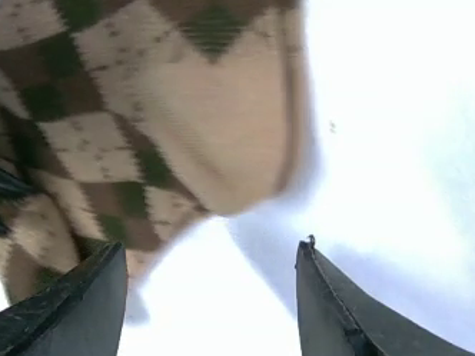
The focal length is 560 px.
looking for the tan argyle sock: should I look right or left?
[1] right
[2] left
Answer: [2] left
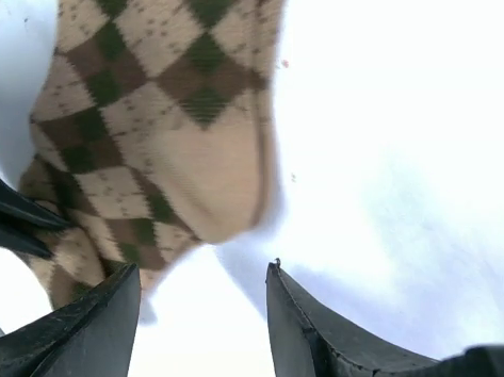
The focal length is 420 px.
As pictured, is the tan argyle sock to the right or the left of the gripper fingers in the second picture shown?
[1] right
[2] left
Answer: [2] left
